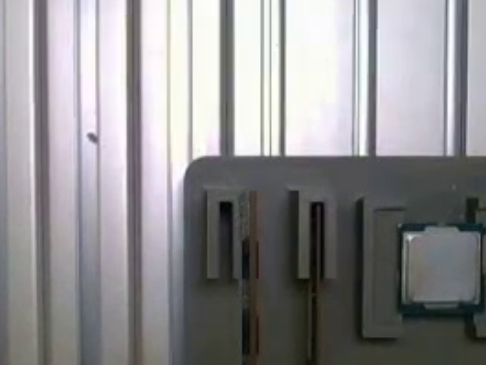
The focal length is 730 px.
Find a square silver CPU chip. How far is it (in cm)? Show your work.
Position in the image: (439, 254)
Opposite edges: (441, 224), (441, 312)
Apparent size = 312 - 224 = 88 px
Actual size ≈ 3.6 cm
Depth = focal length * actual size / apparent size = 730 * 3.6 / 88 = 29.9 cm
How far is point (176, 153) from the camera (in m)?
0.31
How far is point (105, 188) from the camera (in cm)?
31.0
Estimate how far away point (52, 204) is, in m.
0.31
